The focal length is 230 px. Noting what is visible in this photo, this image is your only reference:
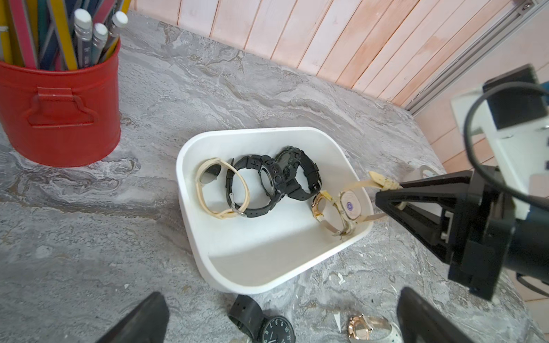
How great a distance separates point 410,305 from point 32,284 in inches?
10.37

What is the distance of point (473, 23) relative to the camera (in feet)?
1.884

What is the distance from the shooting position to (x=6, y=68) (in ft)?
0.498

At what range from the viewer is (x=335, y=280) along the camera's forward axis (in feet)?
1.026

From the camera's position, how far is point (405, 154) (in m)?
0.586

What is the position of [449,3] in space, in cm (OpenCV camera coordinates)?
(40.8, -36.5, 52.3)

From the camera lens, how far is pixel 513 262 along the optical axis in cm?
15.9

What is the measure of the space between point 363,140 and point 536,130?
397 millimetres

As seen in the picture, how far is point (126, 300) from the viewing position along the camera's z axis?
0.689ft

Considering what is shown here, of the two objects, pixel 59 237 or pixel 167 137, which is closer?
pixel 59 237

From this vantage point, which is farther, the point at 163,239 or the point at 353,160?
the point at 353,160

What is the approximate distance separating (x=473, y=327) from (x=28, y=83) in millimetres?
626

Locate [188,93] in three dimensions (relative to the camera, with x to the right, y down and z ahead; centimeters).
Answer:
(-13.0, -11.1, 35.8)

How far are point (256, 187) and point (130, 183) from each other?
0.480 feet

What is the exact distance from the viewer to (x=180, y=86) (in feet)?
1.179

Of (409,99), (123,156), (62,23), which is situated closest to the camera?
(62,23)

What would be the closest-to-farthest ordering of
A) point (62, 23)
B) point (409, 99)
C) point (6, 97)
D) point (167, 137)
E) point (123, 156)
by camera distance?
point (62, 23), point (6, 97), point (123, 156), point (167, 137), point (409, 99)

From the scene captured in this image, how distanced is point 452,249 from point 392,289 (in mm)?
202

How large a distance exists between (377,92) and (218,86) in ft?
1.693

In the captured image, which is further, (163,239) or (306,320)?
(306,320)

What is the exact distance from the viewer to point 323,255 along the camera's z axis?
0.244 meters

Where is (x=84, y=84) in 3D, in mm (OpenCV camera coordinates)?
(-143, -62, 180)

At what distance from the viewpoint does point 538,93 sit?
0.126m
